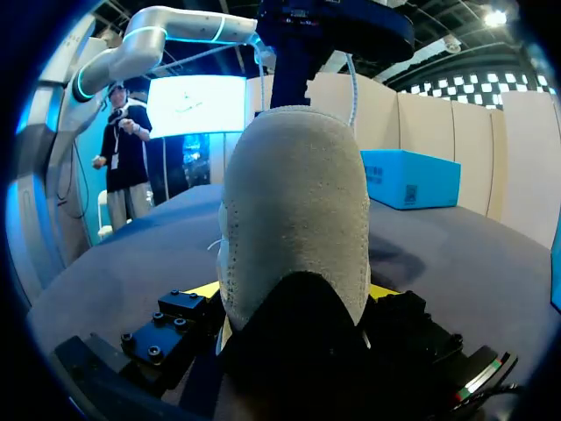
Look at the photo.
How far off is the spot at pixel (x=316, y=102) from whoever took this picture? Use m. Reply in plain English. Answer: The depth is 1.63 metres.
How far off is the spot at pixel (x=431, y=280) from whoever took this picture? Use m. Reply in plain English. Answer: The depth is 0.14 metres.
How far off is the spot at pixel (x=206, y=111) from whoever took this picture? Use m. Reply in plain English. Answer: The depth is 1.45 metres.
